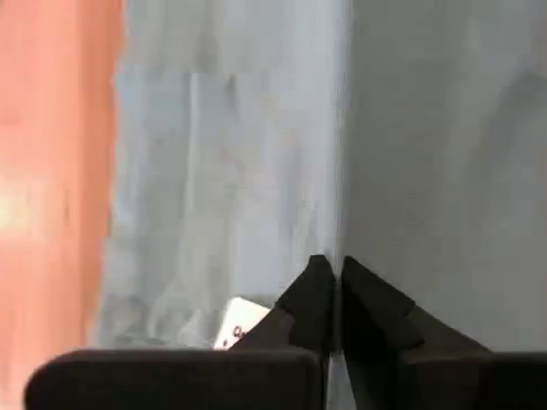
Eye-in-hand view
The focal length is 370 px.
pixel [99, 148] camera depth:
7 in.
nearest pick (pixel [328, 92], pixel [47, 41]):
Pixel [328, 92].
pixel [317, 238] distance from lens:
6 in.
